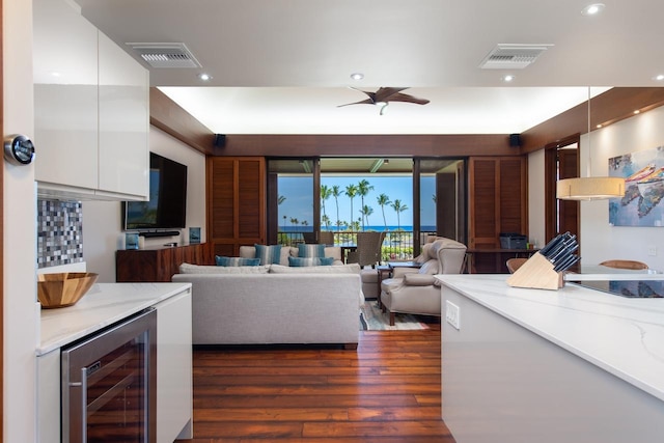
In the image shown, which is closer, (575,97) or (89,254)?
(89,254)

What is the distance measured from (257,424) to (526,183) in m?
6.11

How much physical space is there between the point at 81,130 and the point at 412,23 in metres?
2.02

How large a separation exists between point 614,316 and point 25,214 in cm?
182

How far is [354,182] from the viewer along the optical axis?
38.5 ft

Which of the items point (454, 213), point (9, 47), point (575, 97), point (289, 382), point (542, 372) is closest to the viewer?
point (9, 47)

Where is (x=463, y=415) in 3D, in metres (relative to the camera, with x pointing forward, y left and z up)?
(1.99, -0.67, -0.99)

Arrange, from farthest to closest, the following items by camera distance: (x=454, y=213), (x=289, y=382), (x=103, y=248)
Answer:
(x=454, y=213)
(x=103, y=248)
(x=289, y=382)

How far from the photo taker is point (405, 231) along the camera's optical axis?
10125 millimetres

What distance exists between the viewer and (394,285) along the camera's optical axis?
15.7ft

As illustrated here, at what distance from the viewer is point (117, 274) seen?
3893 mm

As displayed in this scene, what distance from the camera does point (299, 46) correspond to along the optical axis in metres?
2.86

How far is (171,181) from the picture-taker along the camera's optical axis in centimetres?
507

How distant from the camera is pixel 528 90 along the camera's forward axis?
5.66 metres

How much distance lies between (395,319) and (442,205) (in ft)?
9.87

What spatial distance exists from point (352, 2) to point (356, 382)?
264 centimetres

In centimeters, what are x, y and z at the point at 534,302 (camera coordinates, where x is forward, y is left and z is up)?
(157, -82, -33)

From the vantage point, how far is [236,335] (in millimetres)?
3727

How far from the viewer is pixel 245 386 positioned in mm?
2975

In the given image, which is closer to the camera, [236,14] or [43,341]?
[43,341]

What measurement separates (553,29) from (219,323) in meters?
3.58

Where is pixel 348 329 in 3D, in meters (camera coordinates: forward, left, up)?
(3.75, -0.15, -1.04)

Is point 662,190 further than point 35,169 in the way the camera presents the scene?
Yes
